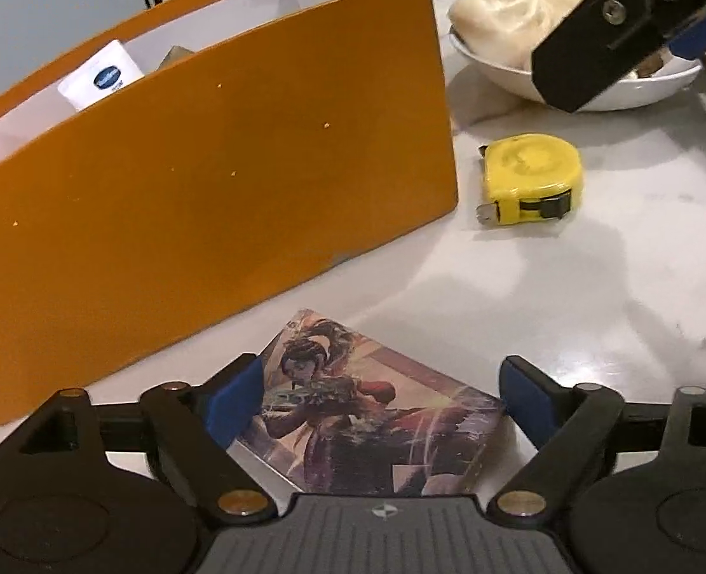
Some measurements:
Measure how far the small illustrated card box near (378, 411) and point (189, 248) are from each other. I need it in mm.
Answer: 102 millimetres
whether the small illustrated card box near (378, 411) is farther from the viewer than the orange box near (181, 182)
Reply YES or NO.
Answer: NO
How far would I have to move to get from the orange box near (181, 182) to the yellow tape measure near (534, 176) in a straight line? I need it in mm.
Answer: 154 millimetres
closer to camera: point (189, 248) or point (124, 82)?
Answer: point (189, 248)
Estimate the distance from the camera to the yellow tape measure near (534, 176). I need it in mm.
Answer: 205 millimetres
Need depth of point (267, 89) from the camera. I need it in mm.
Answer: 156 millimetres
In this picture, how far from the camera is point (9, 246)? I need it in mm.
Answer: 150 millimetres
